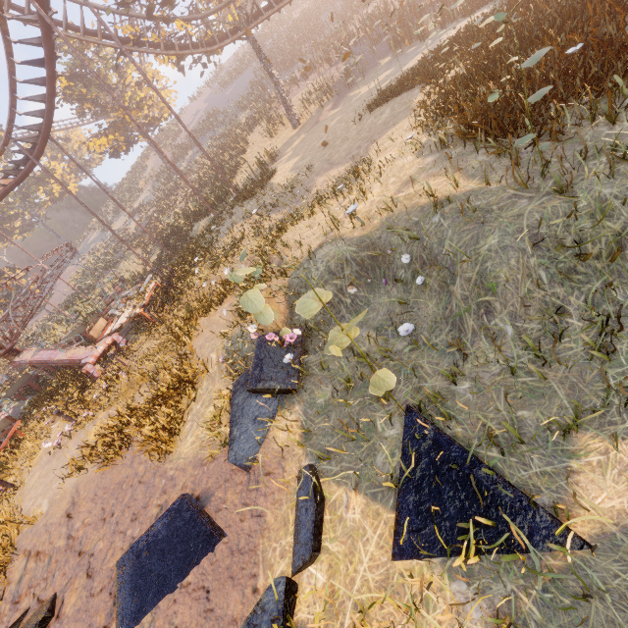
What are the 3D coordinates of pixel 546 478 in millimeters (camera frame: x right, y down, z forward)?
(1917, 1358, 2594)

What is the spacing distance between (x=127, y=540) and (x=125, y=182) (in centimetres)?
7092

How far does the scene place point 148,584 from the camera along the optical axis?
13.5 feet

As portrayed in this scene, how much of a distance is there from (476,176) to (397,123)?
22.0 feet

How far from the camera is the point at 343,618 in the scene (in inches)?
107

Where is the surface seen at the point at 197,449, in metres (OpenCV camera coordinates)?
(-2.06, 2.41, 5.57)

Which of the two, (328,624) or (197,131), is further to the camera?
(197,131)

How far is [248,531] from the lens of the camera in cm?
385

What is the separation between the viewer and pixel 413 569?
2676 millimetres

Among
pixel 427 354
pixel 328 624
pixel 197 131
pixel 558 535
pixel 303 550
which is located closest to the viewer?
pixel 558 535

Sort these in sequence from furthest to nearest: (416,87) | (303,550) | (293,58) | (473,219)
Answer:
(293,58) → (416,87) → (473,219) → (303,550)

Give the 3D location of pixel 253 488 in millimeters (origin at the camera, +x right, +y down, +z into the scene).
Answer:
(-819, 2364, 4262)

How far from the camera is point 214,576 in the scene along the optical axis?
3.69 metres

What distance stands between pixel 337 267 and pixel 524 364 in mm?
3272

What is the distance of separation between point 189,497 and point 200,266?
1001cm

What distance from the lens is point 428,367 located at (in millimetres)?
4031

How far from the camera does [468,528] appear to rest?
2621mm

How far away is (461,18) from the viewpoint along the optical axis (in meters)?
16.0

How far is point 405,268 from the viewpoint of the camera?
4.66 m

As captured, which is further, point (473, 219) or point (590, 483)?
point (473, 219)

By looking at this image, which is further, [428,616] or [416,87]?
[416,87]

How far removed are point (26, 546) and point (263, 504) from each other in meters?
5.61

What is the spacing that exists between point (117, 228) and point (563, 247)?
5911 centimetres
